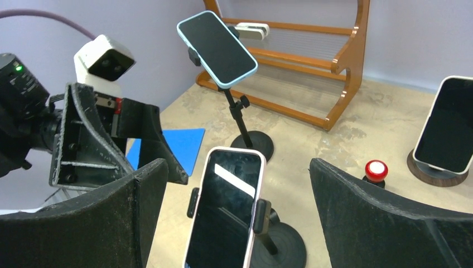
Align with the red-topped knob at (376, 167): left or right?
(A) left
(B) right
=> B
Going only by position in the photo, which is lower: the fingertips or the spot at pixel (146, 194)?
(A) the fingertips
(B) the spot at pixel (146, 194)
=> B
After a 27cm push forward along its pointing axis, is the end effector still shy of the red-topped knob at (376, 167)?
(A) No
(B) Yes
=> A
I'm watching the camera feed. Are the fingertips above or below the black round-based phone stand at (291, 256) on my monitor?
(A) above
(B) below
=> A
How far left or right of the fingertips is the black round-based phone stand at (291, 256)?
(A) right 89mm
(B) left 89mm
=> A
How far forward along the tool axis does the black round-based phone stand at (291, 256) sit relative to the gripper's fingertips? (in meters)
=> 0.020m
